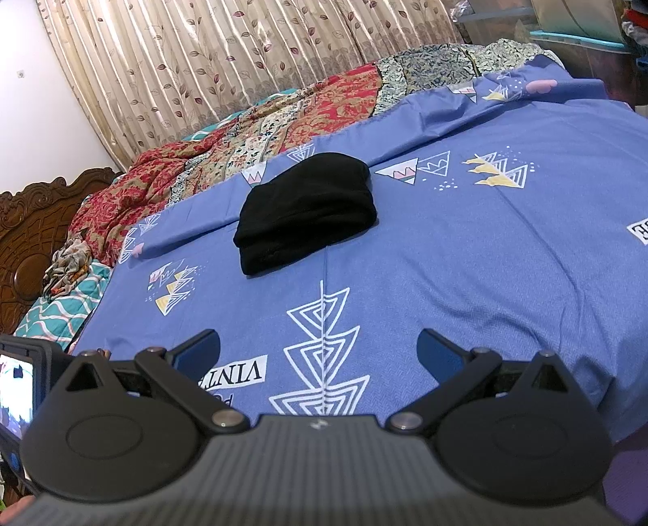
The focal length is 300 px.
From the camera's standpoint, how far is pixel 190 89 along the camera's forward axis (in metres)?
1.208

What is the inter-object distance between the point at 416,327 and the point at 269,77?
1.354 m

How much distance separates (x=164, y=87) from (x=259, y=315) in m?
1.423

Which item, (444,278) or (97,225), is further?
(97,225)

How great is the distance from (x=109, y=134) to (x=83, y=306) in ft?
3.756

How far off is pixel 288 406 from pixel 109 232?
99.7 cm

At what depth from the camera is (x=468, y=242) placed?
0.976 feet

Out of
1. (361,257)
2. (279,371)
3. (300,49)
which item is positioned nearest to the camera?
(279,371)

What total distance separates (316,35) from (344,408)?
1.416 metres

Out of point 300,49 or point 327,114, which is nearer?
point 327,114

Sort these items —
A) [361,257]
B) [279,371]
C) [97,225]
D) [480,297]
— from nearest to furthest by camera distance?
[480,297] < [279,371] < [361,257] < [97,225]

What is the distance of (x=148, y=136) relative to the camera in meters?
1.358

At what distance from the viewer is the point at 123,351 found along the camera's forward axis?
17.74 inches

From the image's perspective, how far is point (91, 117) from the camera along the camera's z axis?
1.213 meters

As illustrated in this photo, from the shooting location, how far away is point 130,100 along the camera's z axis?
121.1 cm

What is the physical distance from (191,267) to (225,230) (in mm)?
120

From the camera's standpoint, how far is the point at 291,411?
24.7cm

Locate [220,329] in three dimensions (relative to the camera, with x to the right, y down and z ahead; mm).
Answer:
(-133, 93, 396)

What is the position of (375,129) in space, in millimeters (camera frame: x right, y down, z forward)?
(125, -280, 590)

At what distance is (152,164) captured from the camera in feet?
3.546

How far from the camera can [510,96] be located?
0.464 m

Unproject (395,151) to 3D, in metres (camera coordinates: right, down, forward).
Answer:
(0.151, -0.214, 0.545)

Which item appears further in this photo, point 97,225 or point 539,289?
point 97,225
